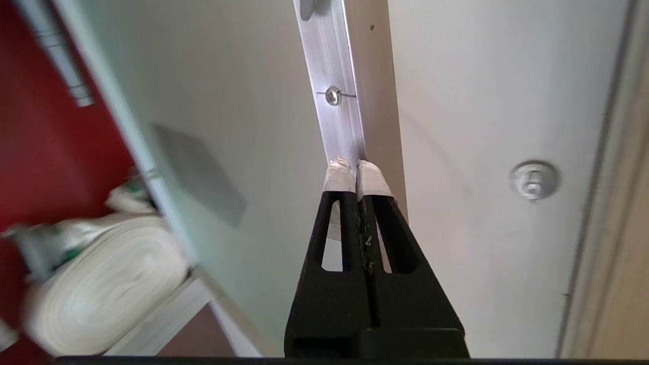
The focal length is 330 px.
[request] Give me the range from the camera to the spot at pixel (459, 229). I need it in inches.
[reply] 17.2 inches
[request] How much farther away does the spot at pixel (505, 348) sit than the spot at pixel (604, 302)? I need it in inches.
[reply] 4.8 inches
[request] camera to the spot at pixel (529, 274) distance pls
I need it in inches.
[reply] 16.6 inches
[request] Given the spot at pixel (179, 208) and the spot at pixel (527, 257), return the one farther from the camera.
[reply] the spot at pixel (179, 208)
